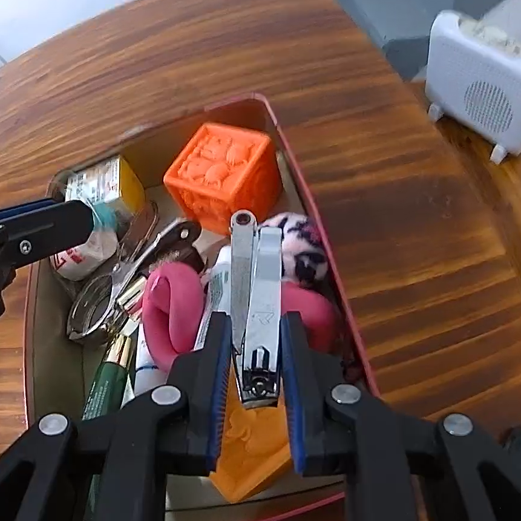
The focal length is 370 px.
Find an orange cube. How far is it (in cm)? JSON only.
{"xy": [224, 172], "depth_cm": 22.0}
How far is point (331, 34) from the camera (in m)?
0.38
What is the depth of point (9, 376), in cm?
23.7
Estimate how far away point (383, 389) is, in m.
0.18
